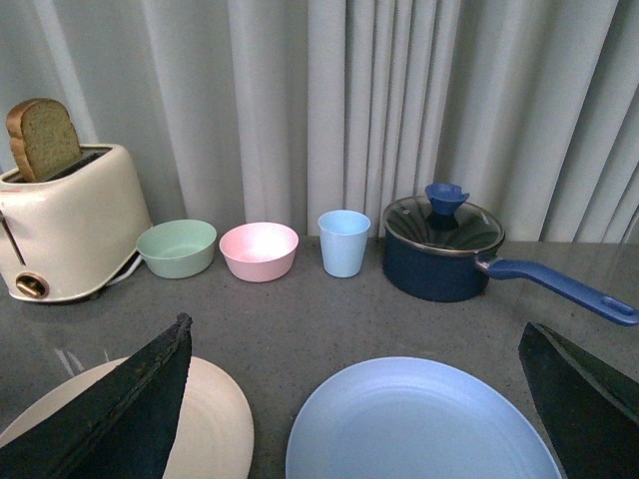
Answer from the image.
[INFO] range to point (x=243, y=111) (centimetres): 57.7
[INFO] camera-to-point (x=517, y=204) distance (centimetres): 66.8
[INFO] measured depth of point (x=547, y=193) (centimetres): 63.8
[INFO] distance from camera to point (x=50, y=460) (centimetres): 5.8
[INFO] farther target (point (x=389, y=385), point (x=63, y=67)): point (x=63, y=67)
